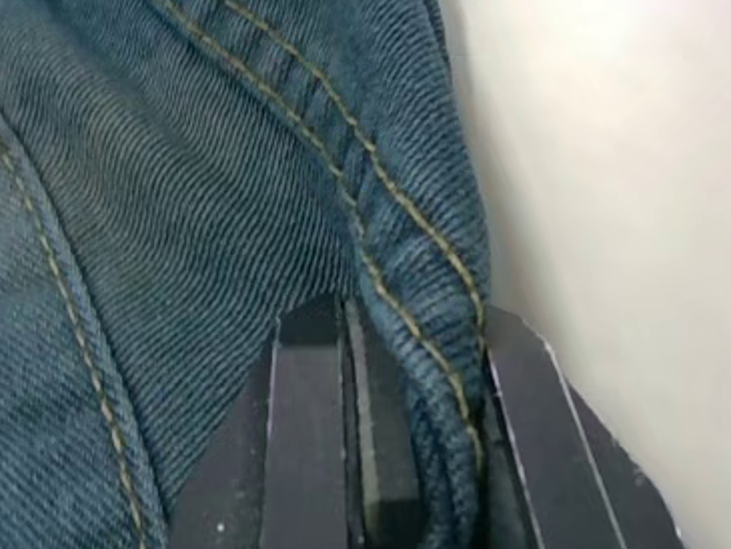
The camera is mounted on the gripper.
The depth of the spot at 193,275 minus the depth of the spot at 527,447 comes out to 1.4 inches.
The spot at 109,97 has a depth from the camera of 4.5 inches.
Comparing the spot at 451,425 and the spot at 643,319, the more distant object is the spot at 643,319.
The picture puts the spot at 419,61 at a depth of 3.6 inches.
The spot at 71,457 sits 3.4 inches from the camera.
distance from the spot at 71,457 to the spot at 451,425 is roughly 1.8 inches
